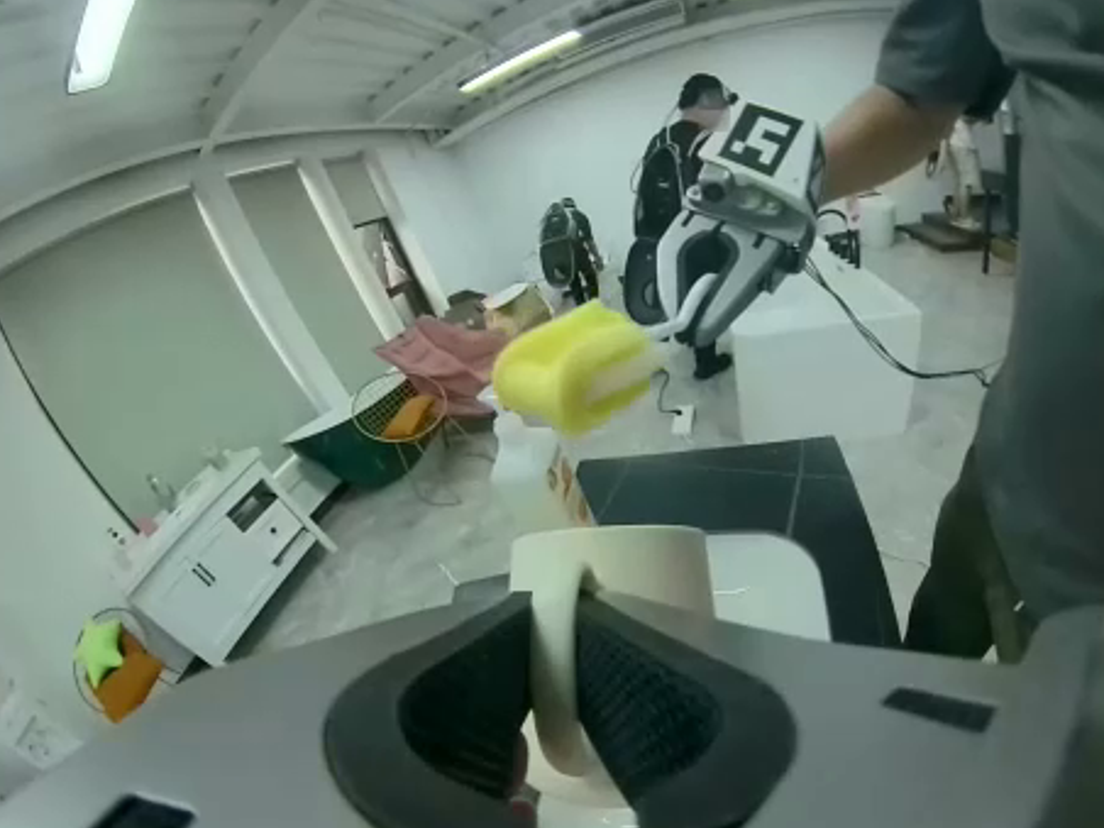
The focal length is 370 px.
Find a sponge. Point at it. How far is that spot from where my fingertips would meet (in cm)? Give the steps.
Where the fingertips would meet: pixel (571, 585), depth ~ 11.0 cm
Sponge: pixel (582, 367), depth ~ 15.1 cm
Forward = object depth - fingertip depth = 15.1 - 11.0 = 4.1 cm
Right of the fingertips ~ 0.7 cm
Down from the fingertips ~ -7.4 cm
Total distance = sqrt(forward**2 + right**2 + down**2) = sqrt(4.1**2 + 0.7**2 + (-7.4)**2) = 8.5 cm
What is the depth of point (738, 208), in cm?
24.0
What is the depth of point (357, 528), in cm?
217.8
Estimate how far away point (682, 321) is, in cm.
25.2
